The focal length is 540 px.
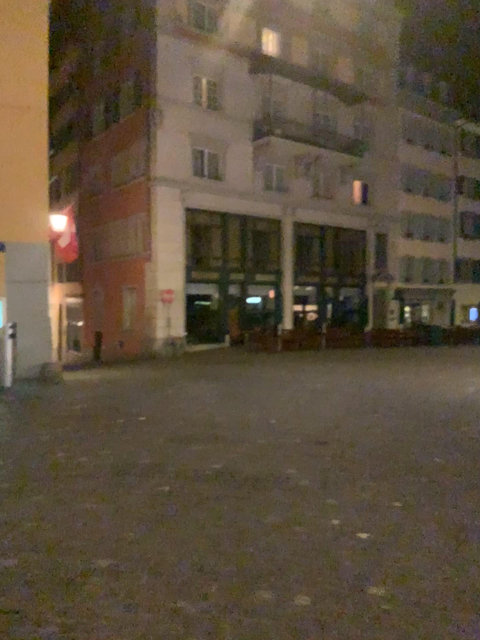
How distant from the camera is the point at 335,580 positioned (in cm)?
309

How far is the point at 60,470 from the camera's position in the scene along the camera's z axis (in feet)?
16.1

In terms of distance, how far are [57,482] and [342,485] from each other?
2430 mm

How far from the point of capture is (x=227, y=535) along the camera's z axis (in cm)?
361

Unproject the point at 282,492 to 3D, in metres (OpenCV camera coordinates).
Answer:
(0.35, 1.46, 4.39)

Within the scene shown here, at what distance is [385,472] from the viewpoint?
482 centimetres

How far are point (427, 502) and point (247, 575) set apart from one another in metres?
1.78

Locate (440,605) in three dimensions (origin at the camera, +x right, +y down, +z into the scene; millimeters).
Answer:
(1069, 1553, 2863)

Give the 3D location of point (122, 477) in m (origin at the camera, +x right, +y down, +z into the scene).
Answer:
(-1.02, 1.44, 4.72)

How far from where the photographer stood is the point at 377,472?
4824 mm

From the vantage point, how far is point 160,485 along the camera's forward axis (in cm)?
454

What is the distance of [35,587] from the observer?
2.98 metres

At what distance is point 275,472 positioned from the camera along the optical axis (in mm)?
4832

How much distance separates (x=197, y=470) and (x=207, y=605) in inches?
82.3

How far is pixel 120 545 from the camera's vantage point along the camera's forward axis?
3.47 m
